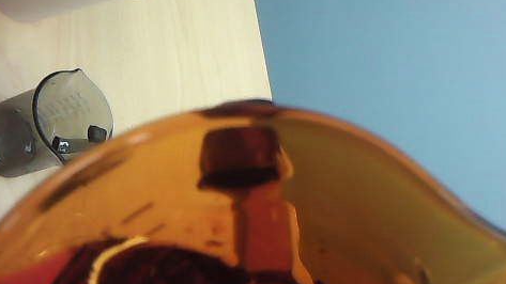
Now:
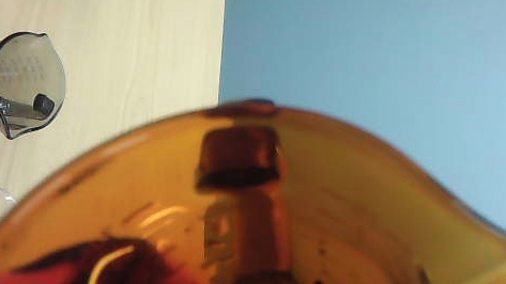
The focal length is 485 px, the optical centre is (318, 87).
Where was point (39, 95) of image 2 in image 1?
[90, 127]
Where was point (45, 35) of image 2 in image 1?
[79, 70]
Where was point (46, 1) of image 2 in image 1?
[79, 39]
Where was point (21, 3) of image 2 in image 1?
[57, 47]
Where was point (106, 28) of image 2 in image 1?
[143, 49]
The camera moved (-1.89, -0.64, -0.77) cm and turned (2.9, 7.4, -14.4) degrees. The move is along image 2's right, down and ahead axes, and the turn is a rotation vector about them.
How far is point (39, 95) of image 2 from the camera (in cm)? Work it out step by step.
In image 1: (90, 127)
Lens distortion: small
Without the rotation = (90, 127) rotated by (-2.9, -7.4, 14.4) degrees = (2, 85)
Shift in x = 2 - 39 = -37 px
Pixels from centre = 2 - 318 = -316 px
Depth = (focal length * move right - pixels from centre * move ahead) / shift = (485 * (-1.89) - (-316) * (-0.77)) / (-37) = (-916.65 - 243.32) / (-37) = -1159.97 / (-37) = 31.4 cm
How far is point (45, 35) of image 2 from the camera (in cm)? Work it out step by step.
In image 1: (79, 70)
Lens distortion: small
Without the rotation = (79, 70) rotated by (-2.9, -7.4, 14.4) degrees = (7, 23)
Shift in x = 7 - 45 = -38 px
Pixels from centre = 7 - 318 = -311 px
Depth = (focal length * move right - pixels from centre * move ahead) / shift = (485 * (-1.89) - (-311) * (-0.77)) / (-38) = (-916.65 - 239.47) / (-38) = -1156.12 / (-38) = 30.4 cm
